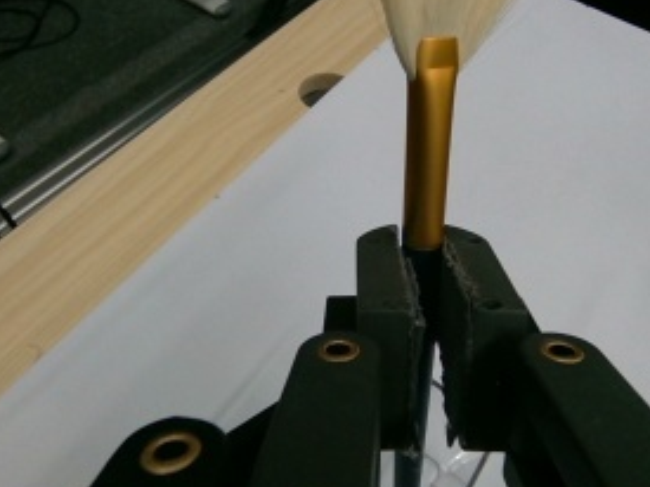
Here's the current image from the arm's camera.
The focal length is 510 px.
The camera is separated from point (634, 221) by 34.6 cm.
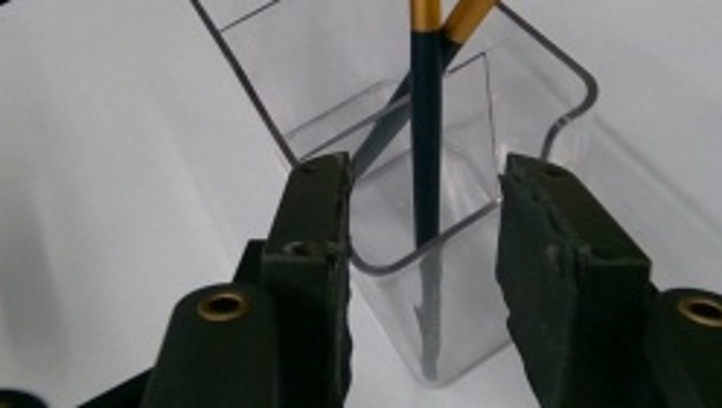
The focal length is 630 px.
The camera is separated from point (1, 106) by 32.9 cm.
